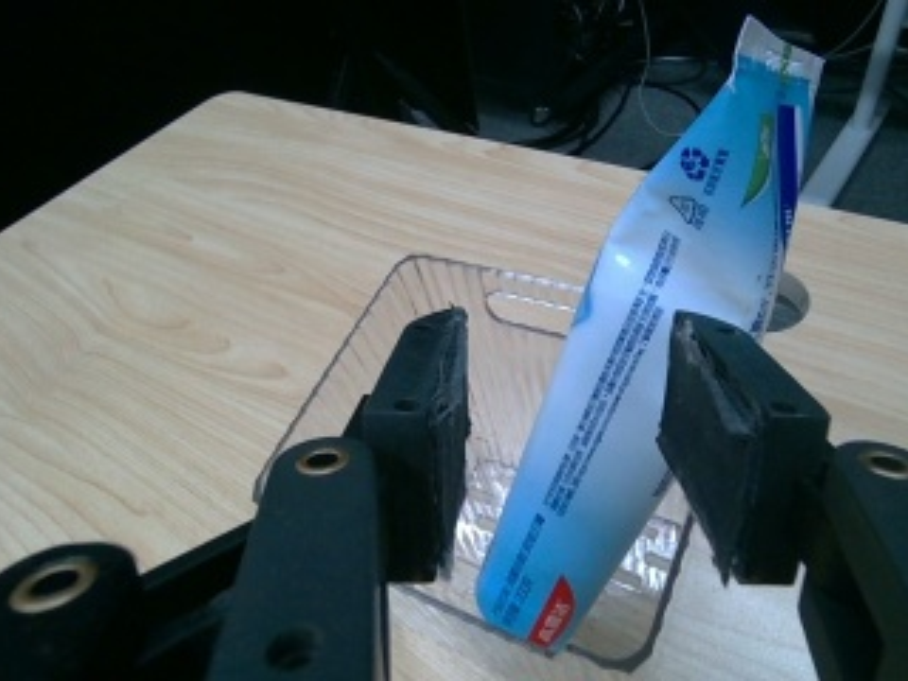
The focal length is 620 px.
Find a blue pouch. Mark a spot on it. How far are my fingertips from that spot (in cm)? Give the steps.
Where the fingertips would meet: at (566, 376), depth ≈ 11.2 cm
Blue pouch: at (654, 353), depth ≈ 14.2 cm
Forward = object depth - fingertip depth = 14.2 - 11.2 = 3.0 cm
Right of the fingertips ≈ 2.2 cm
Down from the fingertips ≈ -0.3 cm
Straight-line distance = sqrt(forward^2 + right^2 + down^2) = sqrt(3.0^2 + 2.2^2 + (-0.3)^2) = 3.7 cm
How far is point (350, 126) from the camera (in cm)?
51.5
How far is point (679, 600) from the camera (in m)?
0.228
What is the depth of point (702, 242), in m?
0.126
